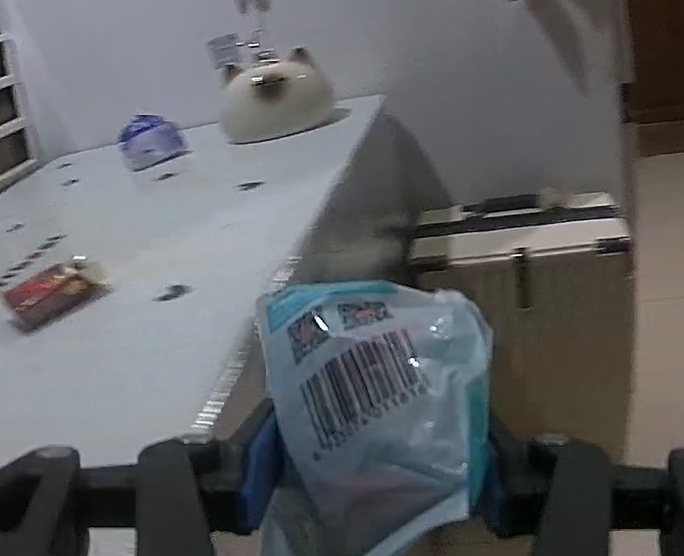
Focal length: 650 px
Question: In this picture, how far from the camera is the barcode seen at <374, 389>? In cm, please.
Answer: 11.5 centimeters

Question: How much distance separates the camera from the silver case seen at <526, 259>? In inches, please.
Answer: 36.3 inches

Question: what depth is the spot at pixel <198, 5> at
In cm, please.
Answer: 107.3 centimeters

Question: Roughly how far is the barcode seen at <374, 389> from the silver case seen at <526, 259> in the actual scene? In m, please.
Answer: 0.851 meters

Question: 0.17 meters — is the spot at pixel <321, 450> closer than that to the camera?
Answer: yep

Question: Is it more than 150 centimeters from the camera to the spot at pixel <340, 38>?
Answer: nope

